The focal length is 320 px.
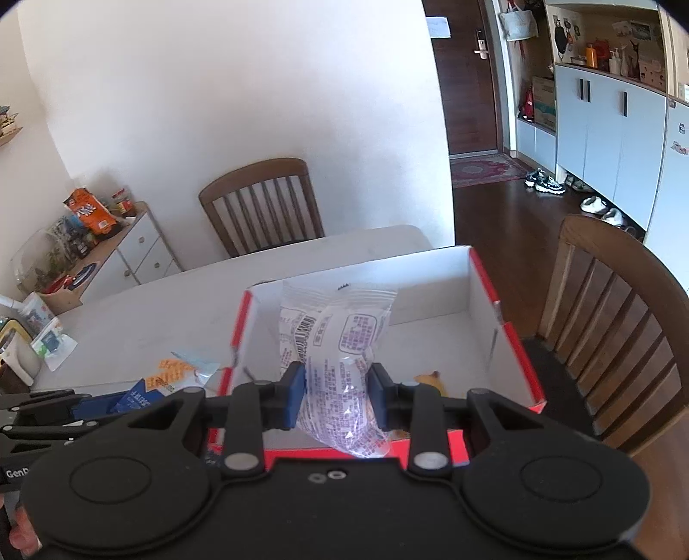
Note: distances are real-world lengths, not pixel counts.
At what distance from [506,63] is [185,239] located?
2.781 m

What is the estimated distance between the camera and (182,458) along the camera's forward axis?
2.10 inches

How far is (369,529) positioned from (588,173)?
2433 mm

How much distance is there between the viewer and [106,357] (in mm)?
542

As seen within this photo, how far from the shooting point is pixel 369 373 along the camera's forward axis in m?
0.122

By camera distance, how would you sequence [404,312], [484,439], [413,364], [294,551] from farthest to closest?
1. [404,312]
2. [413,364]
3. [484,439]
4. [294,551]

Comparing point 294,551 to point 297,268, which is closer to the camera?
point 294,551

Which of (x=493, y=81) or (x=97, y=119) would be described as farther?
(x=493, y=81)

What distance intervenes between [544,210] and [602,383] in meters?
1.778

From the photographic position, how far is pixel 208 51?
83.8cm

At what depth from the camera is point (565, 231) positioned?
20.10 inches

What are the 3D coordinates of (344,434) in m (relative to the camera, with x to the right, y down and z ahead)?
(0.003, 0.059, 0.127)

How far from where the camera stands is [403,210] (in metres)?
1.323

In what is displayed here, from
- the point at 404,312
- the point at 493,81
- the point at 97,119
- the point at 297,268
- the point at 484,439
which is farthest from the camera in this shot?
the point at 493,81

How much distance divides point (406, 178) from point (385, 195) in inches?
4.48

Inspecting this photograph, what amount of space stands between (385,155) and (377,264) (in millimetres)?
954

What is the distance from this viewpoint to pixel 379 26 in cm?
82.8

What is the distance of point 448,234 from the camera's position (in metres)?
1.401

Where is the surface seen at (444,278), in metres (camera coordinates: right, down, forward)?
(0.132, -0.020, 0.380)

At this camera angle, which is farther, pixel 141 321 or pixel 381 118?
pixel 381 118

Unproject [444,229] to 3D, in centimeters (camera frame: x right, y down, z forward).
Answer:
(48.7, -29.6, 138.6)

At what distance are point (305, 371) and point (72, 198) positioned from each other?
1.355m

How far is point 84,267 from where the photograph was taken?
0.906m
